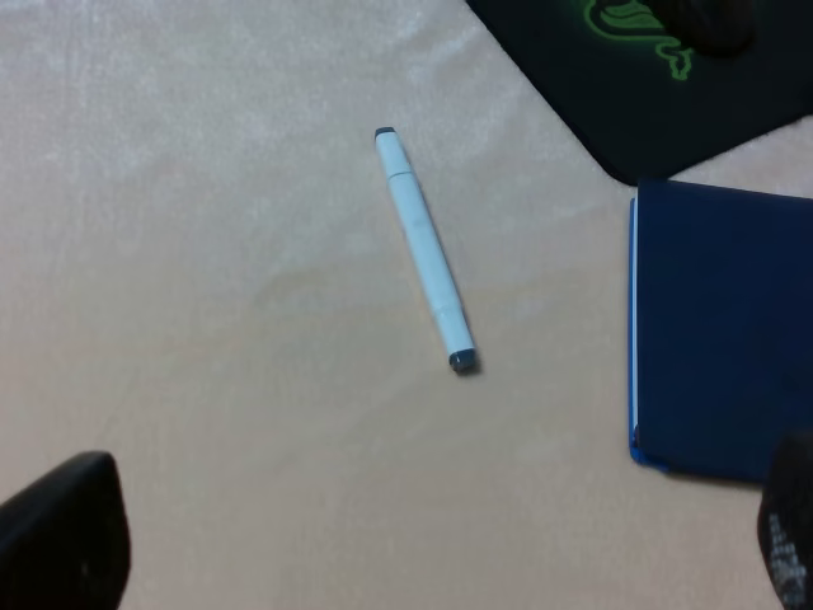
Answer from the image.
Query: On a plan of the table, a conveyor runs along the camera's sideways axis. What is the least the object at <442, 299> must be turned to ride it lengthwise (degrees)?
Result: 74
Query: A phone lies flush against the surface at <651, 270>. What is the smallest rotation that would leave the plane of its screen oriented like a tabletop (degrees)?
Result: 3
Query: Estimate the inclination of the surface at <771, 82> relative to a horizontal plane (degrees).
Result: 0
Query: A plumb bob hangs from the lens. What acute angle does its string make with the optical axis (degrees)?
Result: 30
